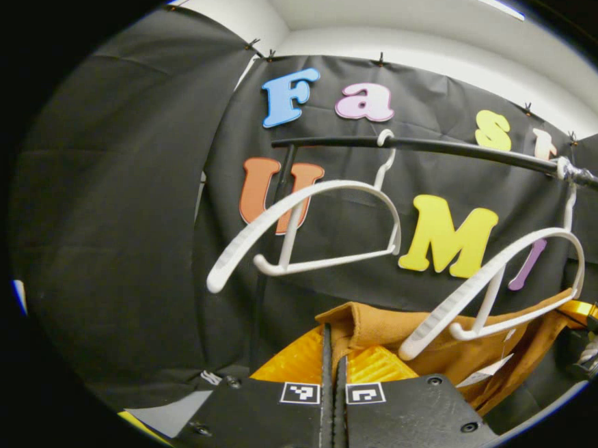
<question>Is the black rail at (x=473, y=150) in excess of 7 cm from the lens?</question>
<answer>Yes</answer>
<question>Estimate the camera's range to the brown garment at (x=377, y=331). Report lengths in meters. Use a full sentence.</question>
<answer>Measured from the camera, the brown garment at (x=377, y=331) is 0.103 m away.</answer>
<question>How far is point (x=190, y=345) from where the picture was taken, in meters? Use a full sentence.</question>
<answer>The z-distance from the camera to point (x=190, y=345) is 0.731 m.</answer>
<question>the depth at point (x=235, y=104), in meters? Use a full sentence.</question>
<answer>Point (x=235, y=104) sits 0.770 m from the camera.</answer>
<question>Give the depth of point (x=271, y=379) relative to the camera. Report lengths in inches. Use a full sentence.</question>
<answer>From where the picture was taken, point (x=271, y=379) is about 2.9 in away.</answer>
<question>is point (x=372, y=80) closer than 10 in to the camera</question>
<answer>No</answer>
